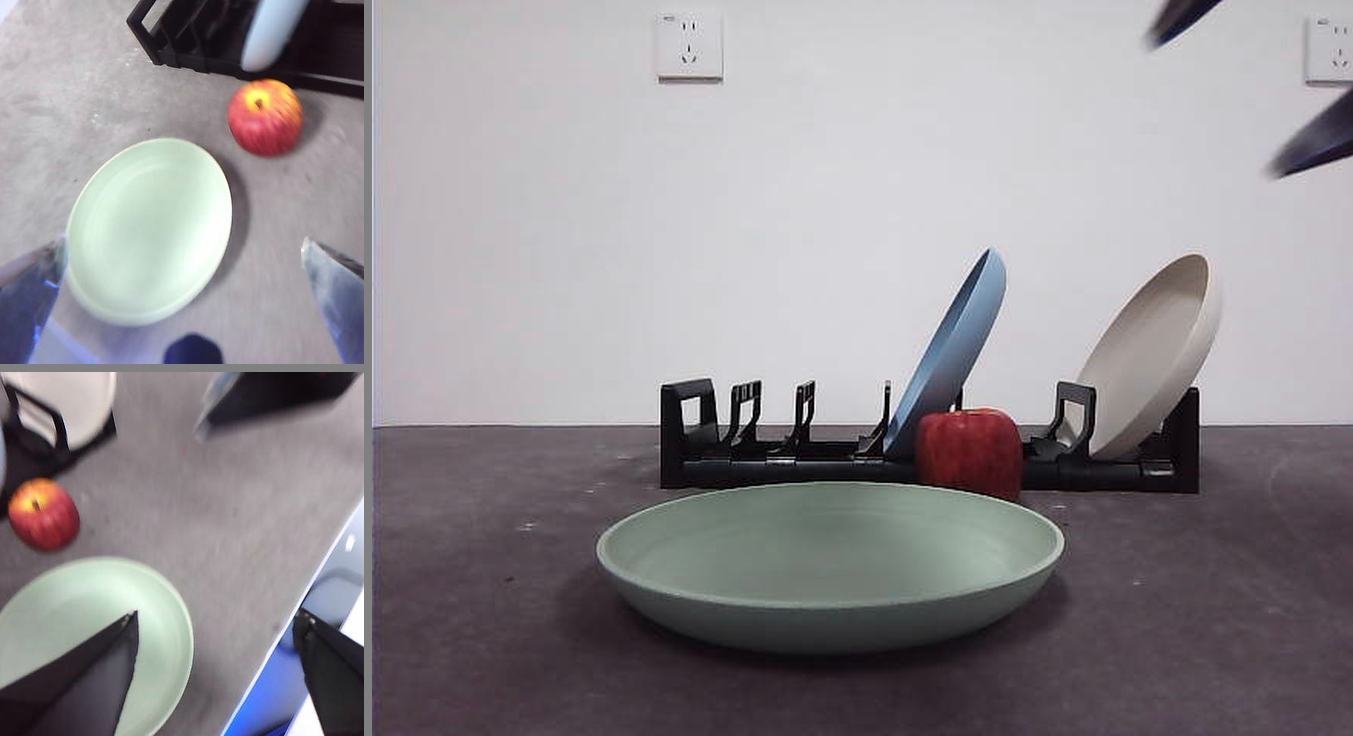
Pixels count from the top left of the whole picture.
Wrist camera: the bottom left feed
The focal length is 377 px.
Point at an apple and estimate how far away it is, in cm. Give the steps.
Position in the image: (43, 515)
Edge pixels: (19, 536), (68, 494)
Size in pixels = √((68 - 19)² + (536 - 494)²) = 65 px
Real size ≈ 6.9 cm
Depth = focal length · real size / size in pixels = 377 · 6.9 / 65 = 40.0 cm
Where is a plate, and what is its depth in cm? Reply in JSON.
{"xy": [70, 608], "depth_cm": 41.5}
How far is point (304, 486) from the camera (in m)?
0.535
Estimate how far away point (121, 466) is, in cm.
53.4
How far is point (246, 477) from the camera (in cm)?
53.8
